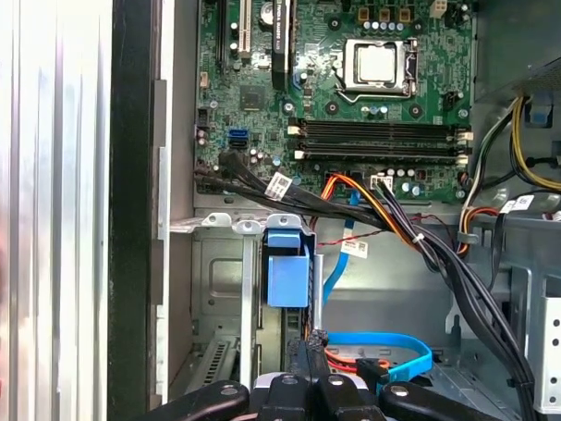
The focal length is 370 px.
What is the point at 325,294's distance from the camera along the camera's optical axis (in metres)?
0.287

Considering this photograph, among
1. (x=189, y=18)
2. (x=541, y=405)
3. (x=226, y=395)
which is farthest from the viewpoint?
(x=189, y=18)

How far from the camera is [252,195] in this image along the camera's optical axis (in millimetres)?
270

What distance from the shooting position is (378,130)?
319 millimetres

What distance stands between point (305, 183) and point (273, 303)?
0.157m

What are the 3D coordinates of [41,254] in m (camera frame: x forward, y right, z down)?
(0.344, -0.227, 0.042)

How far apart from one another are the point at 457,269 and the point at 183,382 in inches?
8.19

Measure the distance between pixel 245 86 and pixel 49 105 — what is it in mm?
186

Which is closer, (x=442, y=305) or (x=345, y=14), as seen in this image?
(x=345, y=14)

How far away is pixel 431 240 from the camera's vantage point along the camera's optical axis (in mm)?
274

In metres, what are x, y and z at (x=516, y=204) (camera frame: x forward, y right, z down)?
(0.258, 0.168, -0.005)

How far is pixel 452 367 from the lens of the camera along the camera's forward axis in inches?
12.94

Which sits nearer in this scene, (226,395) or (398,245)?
(226,395)

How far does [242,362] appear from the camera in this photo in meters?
0.191

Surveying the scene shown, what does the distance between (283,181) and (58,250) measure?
238 mm

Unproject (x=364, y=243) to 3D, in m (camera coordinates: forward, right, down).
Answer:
(0.295, 0.068, 0.027)

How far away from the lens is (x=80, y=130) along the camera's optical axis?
0.342 m

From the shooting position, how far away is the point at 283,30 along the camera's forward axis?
0.836 ft

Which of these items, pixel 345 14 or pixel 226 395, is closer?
pixel 226 395

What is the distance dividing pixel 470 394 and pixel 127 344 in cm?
25.9

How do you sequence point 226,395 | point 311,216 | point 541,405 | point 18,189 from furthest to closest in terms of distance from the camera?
point 18,189
point 311,216
point 541,405
point 226,395

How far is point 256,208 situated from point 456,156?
181mm

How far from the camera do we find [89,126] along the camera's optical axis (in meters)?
0.342
